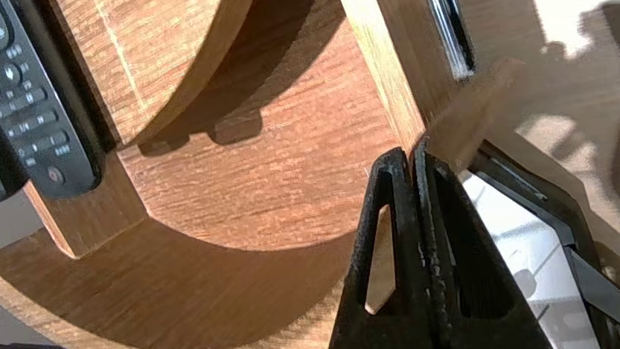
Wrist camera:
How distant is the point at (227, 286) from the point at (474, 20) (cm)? 67.9
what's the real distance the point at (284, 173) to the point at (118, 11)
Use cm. 12.9
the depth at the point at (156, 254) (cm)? 34.7
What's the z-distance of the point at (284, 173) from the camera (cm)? 28.9
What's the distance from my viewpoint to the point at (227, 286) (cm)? 29.6
